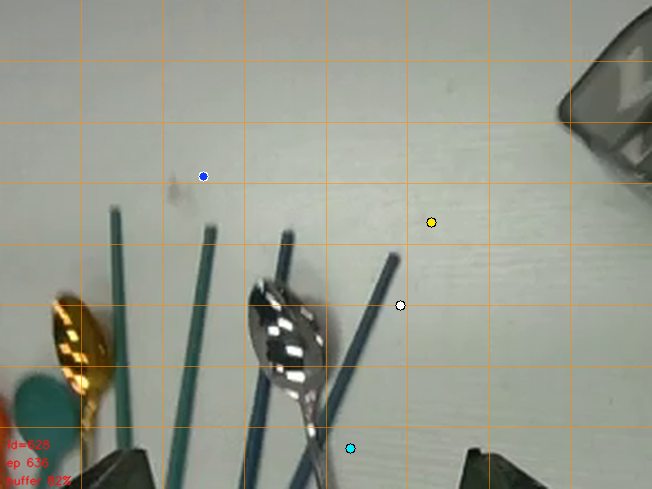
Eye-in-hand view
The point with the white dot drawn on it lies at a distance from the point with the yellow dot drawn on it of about 3.7 centimeters.
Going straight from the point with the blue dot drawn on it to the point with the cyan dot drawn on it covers 14.8 centimeters.
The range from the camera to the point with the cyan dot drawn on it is 36.6 centimeters.
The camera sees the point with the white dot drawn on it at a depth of 36.7 centimeters.
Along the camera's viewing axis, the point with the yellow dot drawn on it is 36.7 centimeters out.
